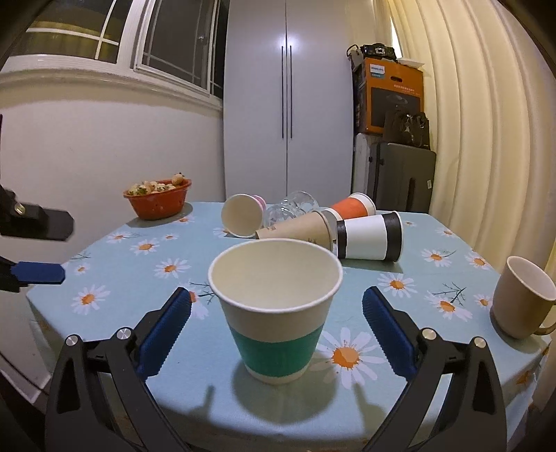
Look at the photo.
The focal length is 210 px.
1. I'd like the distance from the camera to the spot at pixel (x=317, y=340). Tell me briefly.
The camera is 12.0 cm from the spot at pixel (x=317, y=340).
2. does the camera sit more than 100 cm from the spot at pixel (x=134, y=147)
nope
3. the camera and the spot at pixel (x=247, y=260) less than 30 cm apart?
yep
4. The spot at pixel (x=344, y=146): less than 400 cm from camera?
yep
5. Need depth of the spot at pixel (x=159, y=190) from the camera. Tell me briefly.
Somewhere near 45.5 cm.
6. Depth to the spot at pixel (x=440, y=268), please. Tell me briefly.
It's about 25.5 cm away.
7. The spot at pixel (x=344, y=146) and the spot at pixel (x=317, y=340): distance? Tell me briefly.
Best guess: 159.2 cm.
